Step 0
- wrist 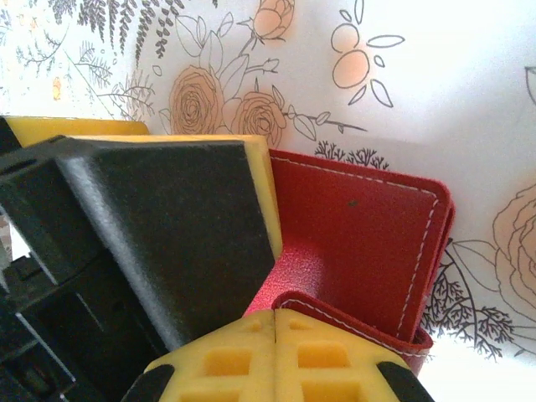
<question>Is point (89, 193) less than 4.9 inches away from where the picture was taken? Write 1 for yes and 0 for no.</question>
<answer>1</answer>
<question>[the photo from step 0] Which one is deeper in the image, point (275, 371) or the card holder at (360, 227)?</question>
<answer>the card holder at (360, 227)</answer>
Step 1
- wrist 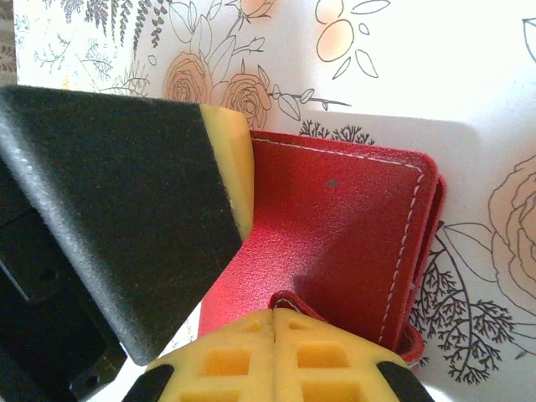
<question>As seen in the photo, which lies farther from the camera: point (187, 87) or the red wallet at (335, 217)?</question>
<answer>point (187, 87)</answer>
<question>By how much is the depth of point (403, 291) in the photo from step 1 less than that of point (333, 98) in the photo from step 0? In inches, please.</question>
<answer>1.3 inches</answer>
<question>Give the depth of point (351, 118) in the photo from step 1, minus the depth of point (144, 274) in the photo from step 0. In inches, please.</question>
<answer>1.2 inches</answer>
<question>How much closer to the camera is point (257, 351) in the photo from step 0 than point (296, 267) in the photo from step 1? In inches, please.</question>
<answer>1.1 inches</answer>
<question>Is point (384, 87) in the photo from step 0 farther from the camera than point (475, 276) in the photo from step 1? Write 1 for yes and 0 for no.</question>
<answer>1</answer>
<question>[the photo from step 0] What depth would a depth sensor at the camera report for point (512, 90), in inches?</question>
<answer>3.1 inches</answer>
